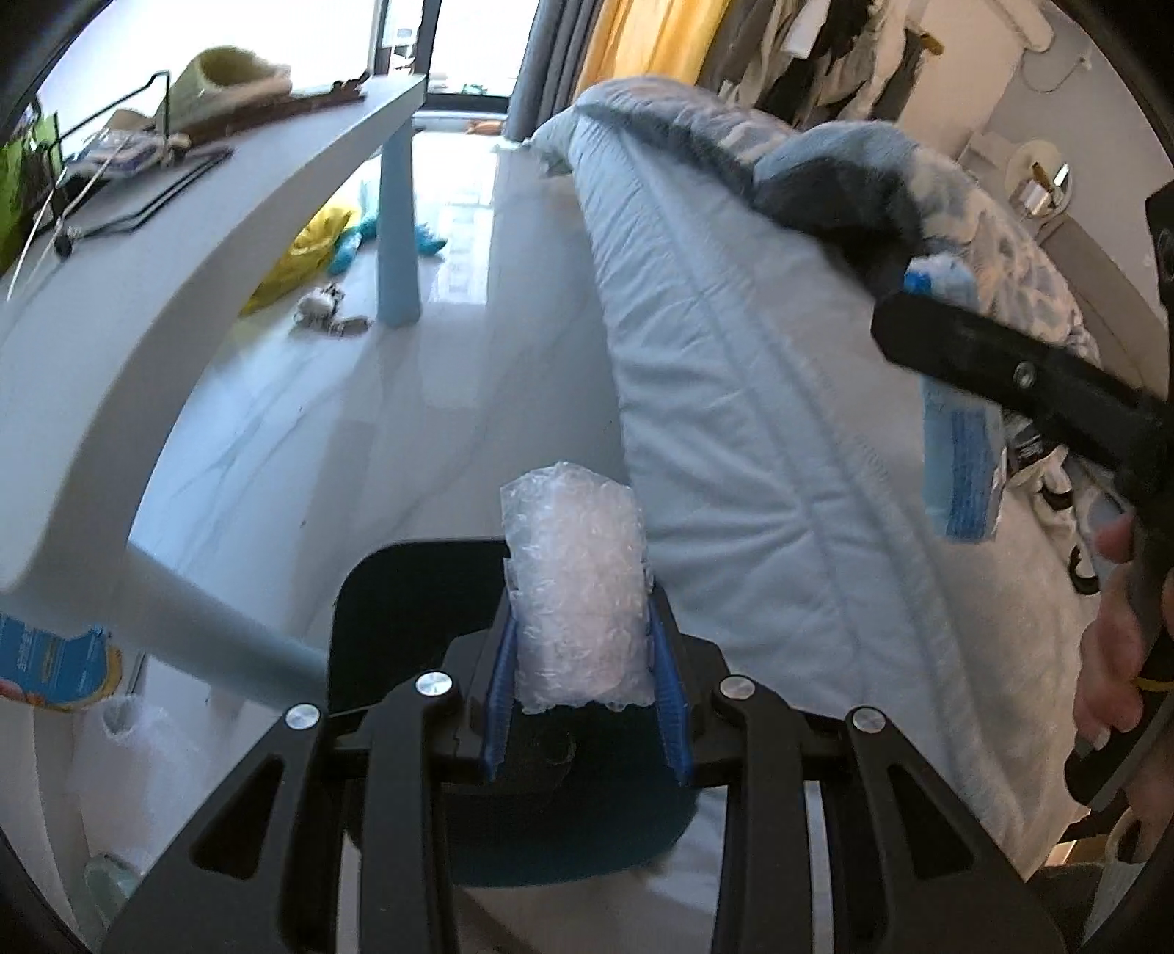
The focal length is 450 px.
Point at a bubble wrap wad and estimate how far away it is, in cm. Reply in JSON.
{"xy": [577, 587], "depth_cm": 10.3}
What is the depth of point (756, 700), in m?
0.073
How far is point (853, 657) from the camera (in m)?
0.181
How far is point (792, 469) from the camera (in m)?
0.242
